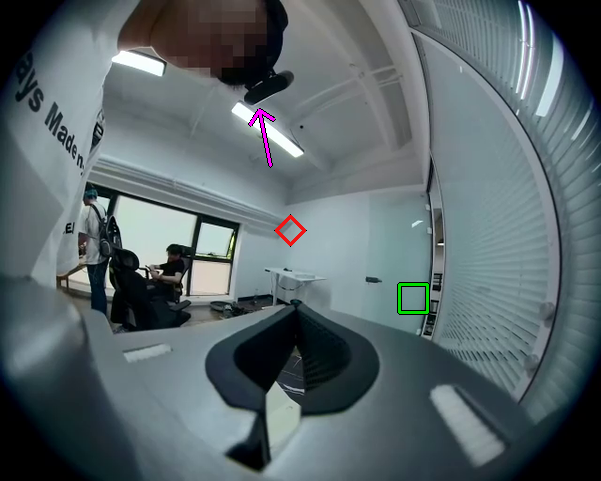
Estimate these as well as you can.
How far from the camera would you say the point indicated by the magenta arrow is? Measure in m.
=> Estimated at 1.64 meters.
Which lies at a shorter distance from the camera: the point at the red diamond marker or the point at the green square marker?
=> That's the point at the green square marker.
